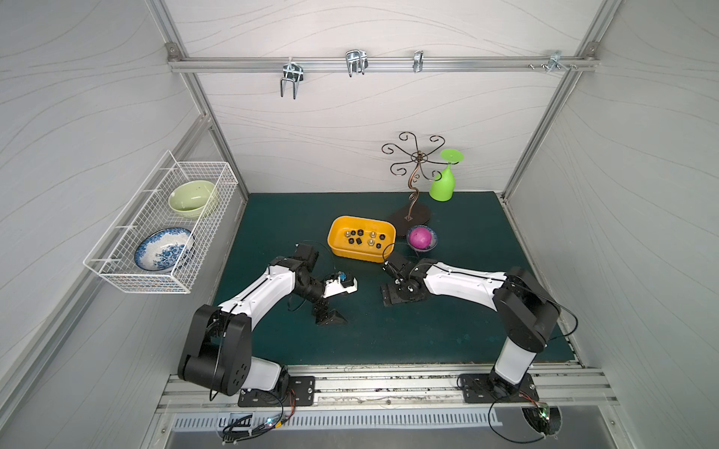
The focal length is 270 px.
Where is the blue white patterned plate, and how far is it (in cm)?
(166, 250), 65.5 cm
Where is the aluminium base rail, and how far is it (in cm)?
(339, 388), 76.4 cm
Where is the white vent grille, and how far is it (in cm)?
(466, 418), 71.5 cm
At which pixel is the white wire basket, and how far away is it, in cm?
(156, 244), 64.4 cm
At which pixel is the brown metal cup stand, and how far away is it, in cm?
(419, 158), 90.4 cm
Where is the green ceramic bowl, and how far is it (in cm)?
(188, 200), 72.7 cm
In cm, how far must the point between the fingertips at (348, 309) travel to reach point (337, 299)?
9.9
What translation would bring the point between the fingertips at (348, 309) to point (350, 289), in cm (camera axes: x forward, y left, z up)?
-7.7, -1.1, 7.8
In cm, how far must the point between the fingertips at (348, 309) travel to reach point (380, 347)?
15.6
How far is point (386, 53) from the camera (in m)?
0.82
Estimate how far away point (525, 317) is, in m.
0.47
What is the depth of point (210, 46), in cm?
79.6
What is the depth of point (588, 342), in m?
0.84
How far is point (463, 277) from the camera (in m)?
0.58
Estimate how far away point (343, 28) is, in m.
0.77
